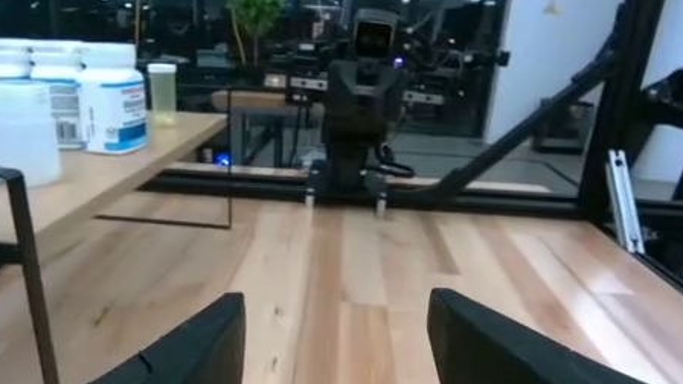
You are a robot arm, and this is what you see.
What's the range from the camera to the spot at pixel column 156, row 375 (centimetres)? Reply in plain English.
The spot at pixel column 156, row 375 has a depth from the camera of 6.3 cm.
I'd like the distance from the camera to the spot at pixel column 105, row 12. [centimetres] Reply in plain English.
The depth of the spot at pixel column 105, row 12 is 335.5 cm.
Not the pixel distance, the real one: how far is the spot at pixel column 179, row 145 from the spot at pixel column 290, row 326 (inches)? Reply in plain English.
distance from the spot at pixel column 179, row 145 to the spot at pixel column 290, row 326 is roughly 7.4 in
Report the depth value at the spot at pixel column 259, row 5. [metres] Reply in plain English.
Seen from the camera, the spot at pixel column 259, row 5 lies at a depth of 2.422 m.
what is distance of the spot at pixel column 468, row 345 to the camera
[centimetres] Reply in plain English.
From the viewpoint of this photo, the spot at pixel column 468, row 345 is 8.6 cm away.
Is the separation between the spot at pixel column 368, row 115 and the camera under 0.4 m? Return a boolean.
False
